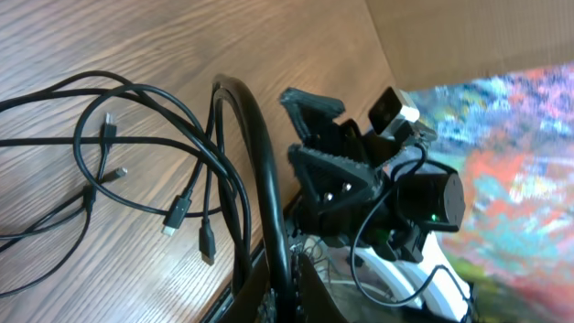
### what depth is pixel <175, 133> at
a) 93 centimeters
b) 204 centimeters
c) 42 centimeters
c

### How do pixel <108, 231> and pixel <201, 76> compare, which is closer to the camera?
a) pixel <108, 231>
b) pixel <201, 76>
a

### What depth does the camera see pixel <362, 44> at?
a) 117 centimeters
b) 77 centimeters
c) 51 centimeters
b

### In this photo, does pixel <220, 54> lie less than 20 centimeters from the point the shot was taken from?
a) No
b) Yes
a

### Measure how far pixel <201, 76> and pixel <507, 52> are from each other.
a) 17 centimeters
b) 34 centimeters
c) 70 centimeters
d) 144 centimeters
c

